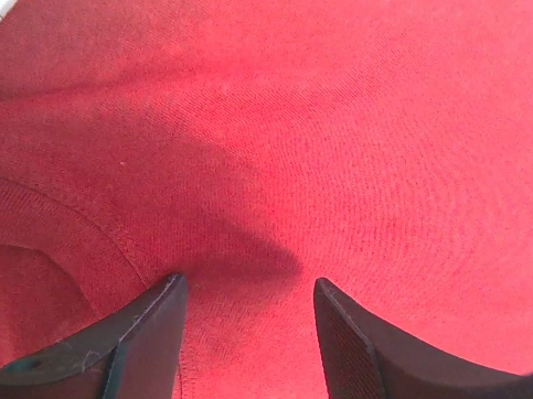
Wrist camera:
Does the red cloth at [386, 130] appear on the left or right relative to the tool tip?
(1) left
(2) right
2
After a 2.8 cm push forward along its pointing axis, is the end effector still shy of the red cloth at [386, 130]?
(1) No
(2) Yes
2
